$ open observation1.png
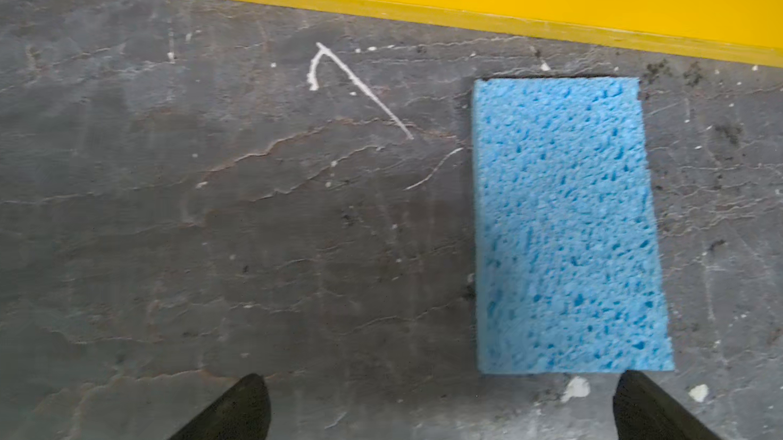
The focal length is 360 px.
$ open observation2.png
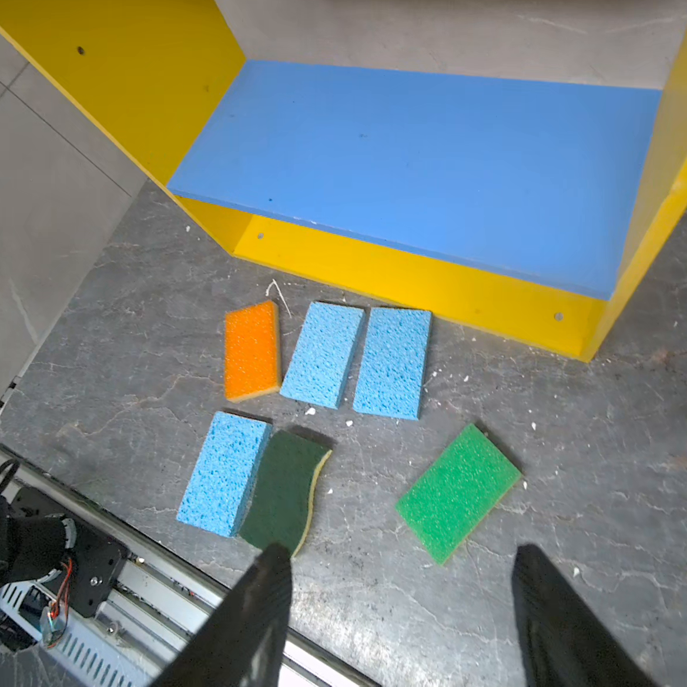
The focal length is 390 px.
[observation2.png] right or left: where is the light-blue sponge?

Left.

